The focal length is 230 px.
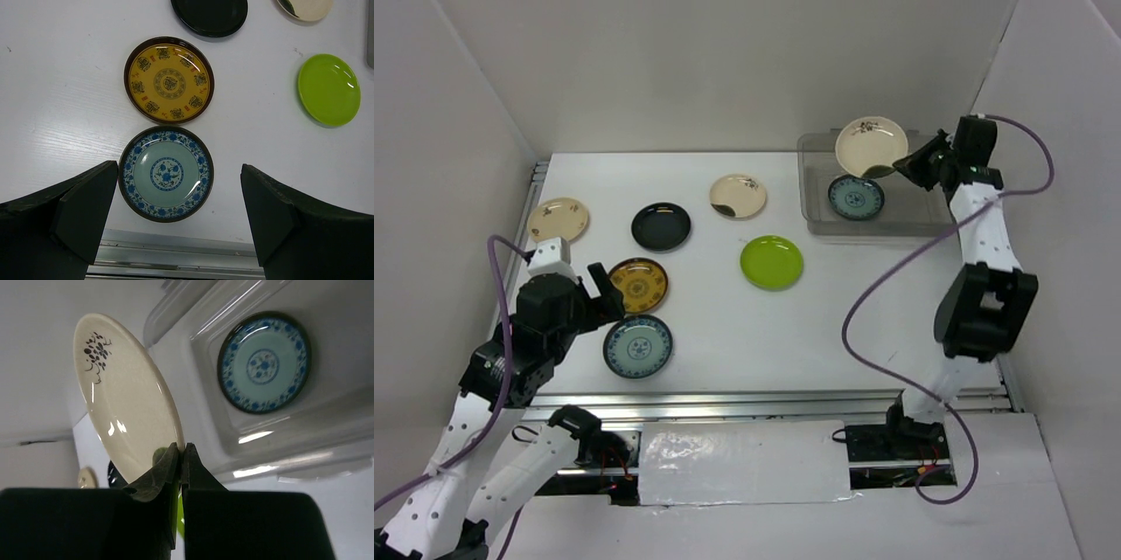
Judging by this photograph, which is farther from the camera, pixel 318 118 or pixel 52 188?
pixel 318 118

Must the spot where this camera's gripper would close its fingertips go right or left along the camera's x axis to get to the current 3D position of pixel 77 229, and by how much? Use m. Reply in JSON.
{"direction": "left", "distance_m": 0.041}

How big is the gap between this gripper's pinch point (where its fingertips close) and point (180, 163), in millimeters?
227

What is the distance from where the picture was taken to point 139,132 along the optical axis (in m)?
0.37

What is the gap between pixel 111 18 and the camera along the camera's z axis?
382 millimetres

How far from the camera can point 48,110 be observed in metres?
0.34

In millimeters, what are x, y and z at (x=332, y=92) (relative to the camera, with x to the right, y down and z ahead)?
(303, -104, 472)

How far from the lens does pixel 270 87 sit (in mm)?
440

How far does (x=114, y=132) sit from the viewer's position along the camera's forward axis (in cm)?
36.0

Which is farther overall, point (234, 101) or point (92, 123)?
point (234, 101)

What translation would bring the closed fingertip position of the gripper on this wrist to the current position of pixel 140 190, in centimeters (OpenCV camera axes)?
(-6.6, 5.8, 20.6)

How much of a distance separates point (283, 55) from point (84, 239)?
1.576ft

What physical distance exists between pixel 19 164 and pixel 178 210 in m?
0.24

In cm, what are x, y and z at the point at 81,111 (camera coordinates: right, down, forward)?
(-16.3, -4.8, 35.2)

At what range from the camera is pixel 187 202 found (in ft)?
1.20

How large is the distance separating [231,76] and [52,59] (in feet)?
0.98

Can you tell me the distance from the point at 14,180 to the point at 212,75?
345 millimetres

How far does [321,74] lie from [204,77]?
10.22 inches

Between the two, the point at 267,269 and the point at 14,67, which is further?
the point at 14,67

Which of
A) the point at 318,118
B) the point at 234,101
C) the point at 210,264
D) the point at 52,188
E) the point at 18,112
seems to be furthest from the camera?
the point at 318,118

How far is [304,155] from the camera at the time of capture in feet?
1.44

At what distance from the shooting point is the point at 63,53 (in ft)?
1.17

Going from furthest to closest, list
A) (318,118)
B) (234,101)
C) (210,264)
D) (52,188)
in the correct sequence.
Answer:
(318,118)
(234,101)
(210,264)
(52,188)

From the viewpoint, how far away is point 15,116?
330 millimetres

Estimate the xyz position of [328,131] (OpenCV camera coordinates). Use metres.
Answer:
(0.285, -0.023, 0.460)

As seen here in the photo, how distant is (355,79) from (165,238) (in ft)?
1.63

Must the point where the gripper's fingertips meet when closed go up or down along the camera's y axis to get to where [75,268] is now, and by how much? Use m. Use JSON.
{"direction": "down", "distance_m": 0.037}
